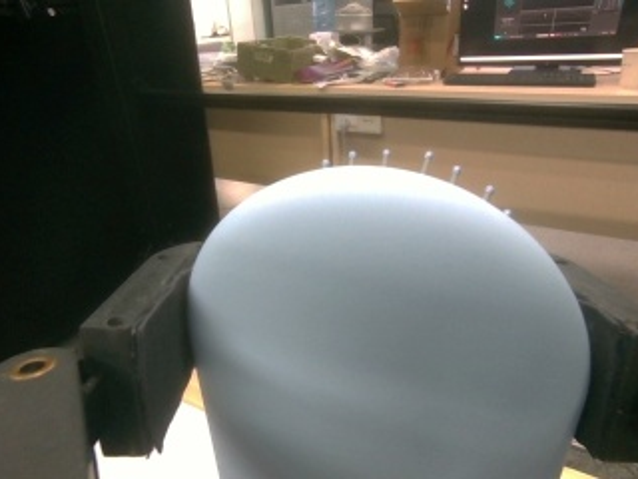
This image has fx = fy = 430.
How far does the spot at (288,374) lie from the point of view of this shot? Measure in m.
About 0.073 m from the camera.
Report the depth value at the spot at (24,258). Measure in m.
1.126 m.
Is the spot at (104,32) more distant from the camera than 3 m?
no
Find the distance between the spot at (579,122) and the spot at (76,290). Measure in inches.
Around 52.6 in.
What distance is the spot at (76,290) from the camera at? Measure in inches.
49.8 in, roughly.
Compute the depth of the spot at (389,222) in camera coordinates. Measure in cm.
7.2 cm from the camera.
